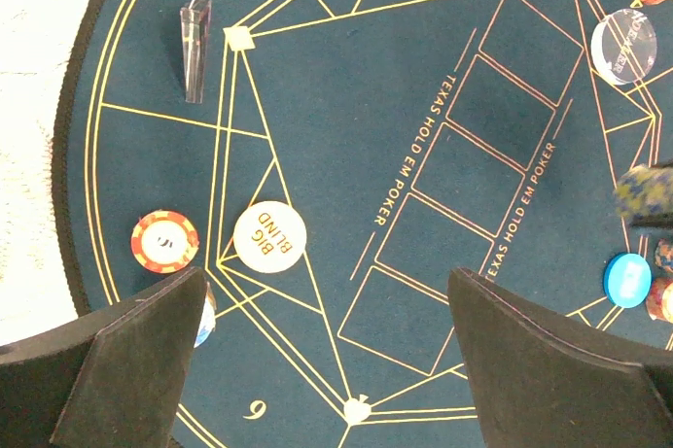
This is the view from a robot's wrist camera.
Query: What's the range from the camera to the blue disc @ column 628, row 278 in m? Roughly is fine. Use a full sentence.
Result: Seen from the camera, the blue disc @ column 628, row 278 lies at a depth of 0.38 m.
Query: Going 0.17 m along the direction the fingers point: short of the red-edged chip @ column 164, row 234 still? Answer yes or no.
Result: No.
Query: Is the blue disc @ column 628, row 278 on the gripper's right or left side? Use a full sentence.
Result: To center on the blue disc @ column 628, row 278, the arm must translate right.
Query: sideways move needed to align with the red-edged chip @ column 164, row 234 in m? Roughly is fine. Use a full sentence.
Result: With respect to the gripper tips, the lateral displacement of the red-edged chip @ column 164, row 234 is 0.11 m left.
